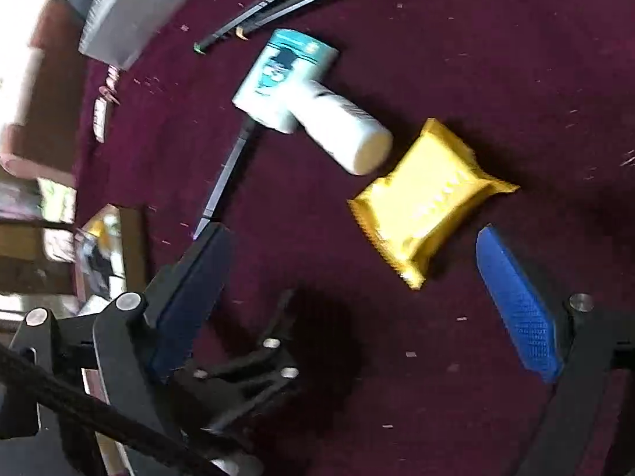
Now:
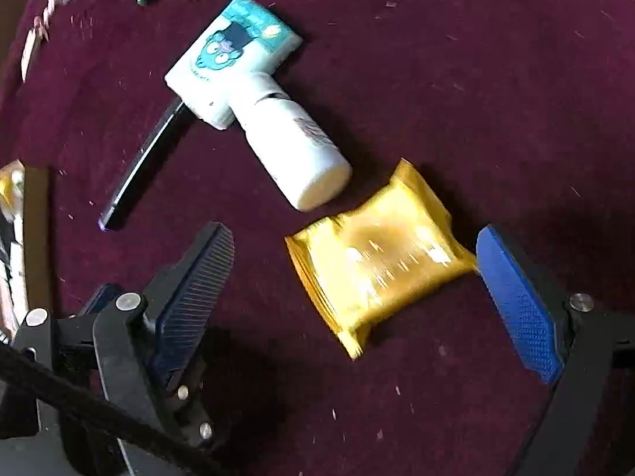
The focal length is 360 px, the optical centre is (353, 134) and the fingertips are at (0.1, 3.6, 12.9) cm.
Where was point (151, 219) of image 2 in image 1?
[241, 220]
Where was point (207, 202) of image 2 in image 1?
[287, 192]
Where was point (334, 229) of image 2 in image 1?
[385, 183]
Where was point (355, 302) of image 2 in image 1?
[408, 235]
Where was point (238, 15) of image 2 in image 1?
[283, 42]
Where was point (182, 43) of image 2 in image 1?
[243, 74]
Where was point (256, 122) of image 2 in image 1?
[312, 118]
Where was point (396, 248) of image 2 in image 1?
[432, 184]
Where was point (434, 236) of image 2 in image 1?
[461, 166]
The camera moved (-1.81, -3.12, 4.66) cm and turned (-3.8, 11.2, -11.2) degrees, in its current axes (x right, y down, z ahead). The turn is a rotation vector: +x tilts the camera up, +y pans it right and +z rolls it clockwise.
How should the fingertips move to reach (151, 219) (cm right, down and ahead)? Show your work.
Match in image 1: (241, 220)
Lens distortion: too large to triangulate
Depth by eye ≈ 22.7 cm
Right of the camera ≈ -14.7 cm
Down from the camera ≈ 6.2 cm
Offset = (right, down, depth) - fingertips = (-14.7, 6.2, 22.7) - (0.1, 3.6, 12.9) = (-14.8, 2.6, 9.8) cm
Between the fingers? no
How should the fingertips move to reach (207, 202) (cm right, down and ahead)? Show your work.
Match in image 1: (287, 192)
Lens distortion: too large to triangulate
Depth by eye ≈ 21.5 cm
Right of the camera ≈ -9.4 cm
Down from the camera ≈ 4.4 cm
Offset = (right, down, depth) - fingertips = (-9.4, 4.4, 21.5) - (0.1, 3.6, 12.9) = (-9.5, 0.8, 8.6) cm
Between the fingers? no
